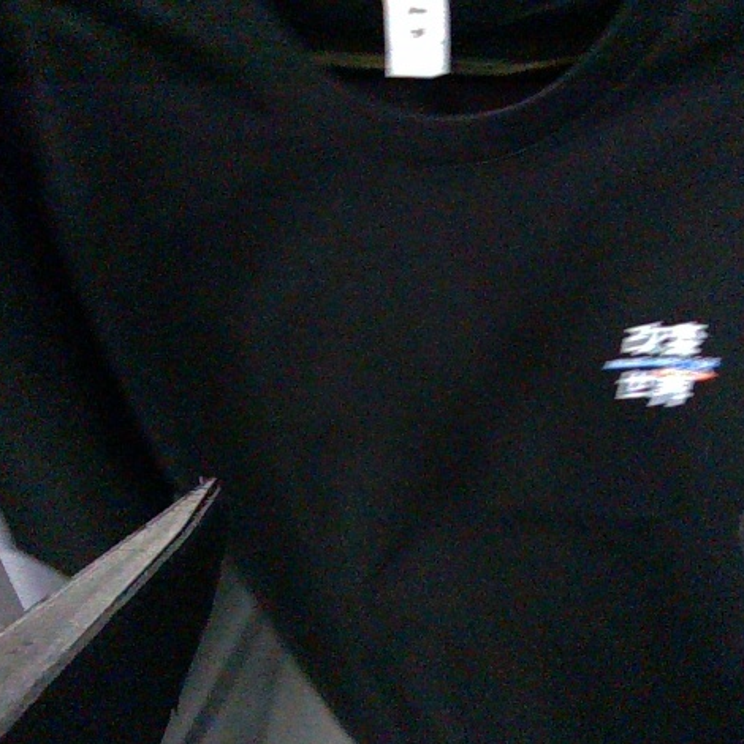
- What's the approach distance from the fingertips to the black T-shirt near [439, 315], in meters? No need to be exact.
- 0.14 meters
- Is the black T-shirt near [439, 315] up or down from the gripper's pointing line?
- down
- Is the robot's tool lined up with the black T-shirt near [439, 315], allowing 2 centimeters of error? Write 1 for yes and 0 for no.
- 0
